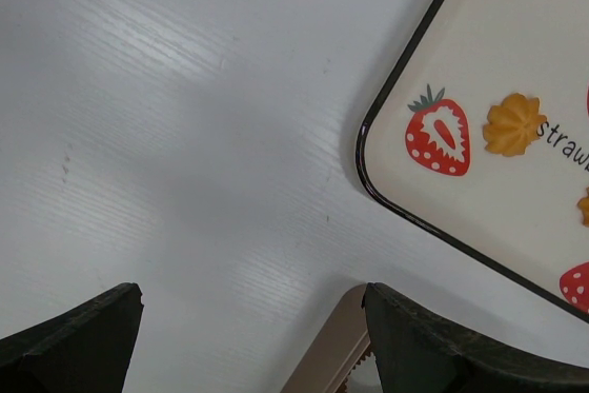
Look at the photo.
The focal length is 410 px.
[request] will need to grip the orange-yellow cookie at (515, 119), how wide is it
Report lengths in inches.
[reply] approx. 1.6 inches
